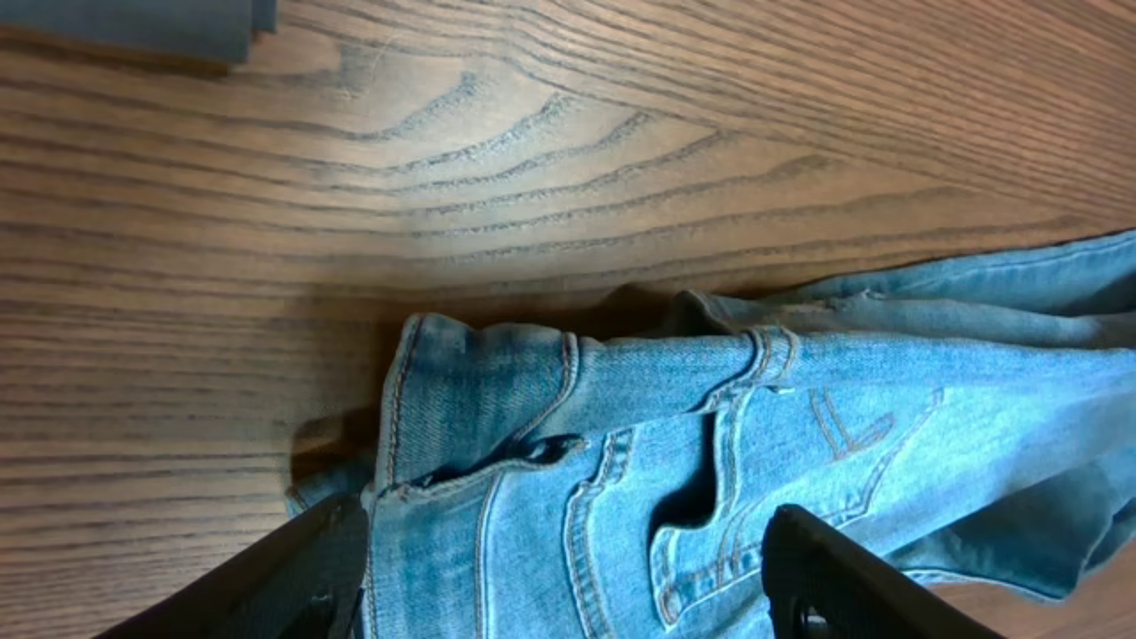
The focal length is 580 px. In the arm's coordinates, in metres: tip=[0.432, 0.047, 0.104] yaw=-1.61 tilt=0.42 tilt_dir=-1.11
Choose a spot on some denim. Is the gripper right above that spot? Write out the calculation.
Denim: at (906, 398)
Where the gripper would land: (463, 364)
Error right in the image ≈ 0.197 m
Error up in the image ≈ -0.040 m
Image right, in the arm's axes = (cos(yaw), sin(yaw)) = (cos(-1.61), sin(-1.61)) = (-0.039, -0.999)
Image up, in the arm's axes = (-sin(yaw), cos(yaw)) = (0.999, -0.039)
Move = error right * image right + error up * image up = 0.197 * (-0.039, -0.999) + (-0.040) * (0.999, -0.039) = (-0.048, -0.195) m
New position = tip + move = (0.432, 0.047) + (-0.048, -0.195) = (0.384, -0.148) m
Distance to move = sqrt((-0.048)^2 + (-0.195)^2) = 0.201 m
Lined up (within 0.02 m)? 0.201 >= 0.02, so no
